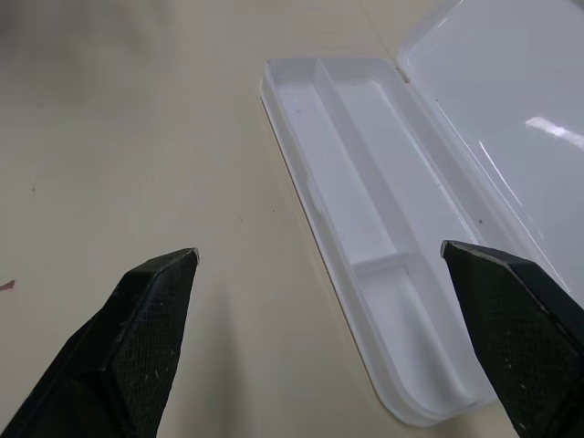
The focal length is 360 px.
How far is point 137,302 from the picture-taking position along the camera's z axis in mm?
67

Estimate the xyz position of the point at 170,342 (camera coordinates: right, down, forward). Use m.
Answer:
(-0.026, 0.027, 0.080)

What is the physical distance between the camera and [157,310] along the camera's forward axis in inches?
2.90

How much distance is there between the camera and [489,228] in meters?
0.191

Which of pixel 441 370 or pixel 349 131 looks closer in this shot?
pixel 441 370

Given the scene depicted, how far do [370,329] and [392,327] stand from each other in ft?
0.054

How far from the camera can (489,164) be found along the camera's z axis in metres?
0.204

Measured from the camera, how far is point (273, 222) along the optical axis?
0.166 metres

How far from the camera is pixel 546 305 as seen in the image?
6.4 cm

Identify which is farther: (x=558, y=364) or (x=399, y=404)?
(x=399, y=404)

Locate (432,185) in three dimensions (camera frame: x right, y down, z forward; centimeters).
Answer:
(8.3, -1.9, 20.4)

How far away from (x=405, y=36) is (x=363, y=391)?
246mm

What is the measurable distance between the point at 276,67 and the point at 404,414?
19.2 cm

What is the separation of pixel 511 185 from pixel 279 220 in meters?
0.131

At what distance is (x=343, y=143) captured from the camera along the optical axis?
204 mm

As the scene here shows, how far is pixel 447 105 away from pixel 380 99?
42 mm

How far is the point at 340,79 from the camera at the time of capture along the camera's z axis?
22.8 cm

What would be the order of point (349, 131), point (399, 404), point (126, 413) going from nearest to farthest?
point (126, 413) < point (399, 404) < point (349, 131)

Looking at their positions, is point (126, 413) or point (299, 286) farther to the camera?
point (299, 286)

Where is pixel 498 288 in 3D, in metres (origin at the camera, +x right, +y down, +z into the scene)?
(0.045, 0.015, 0.076)

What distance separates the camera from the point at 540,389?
0.064 m

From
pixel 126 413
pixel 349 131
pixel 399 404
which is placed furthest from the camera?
pixel 349 131
